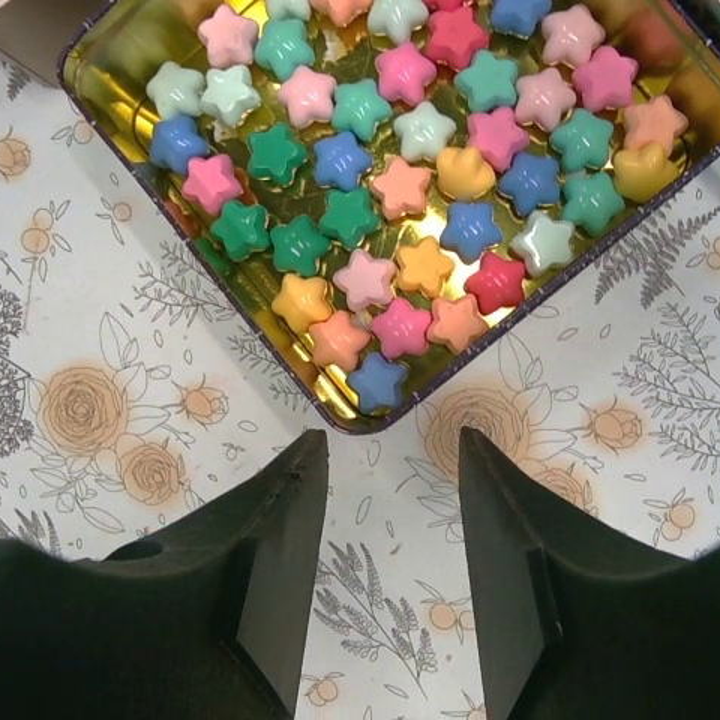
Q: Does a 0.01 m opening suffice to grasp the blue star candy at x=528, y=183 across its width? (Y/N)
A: N.
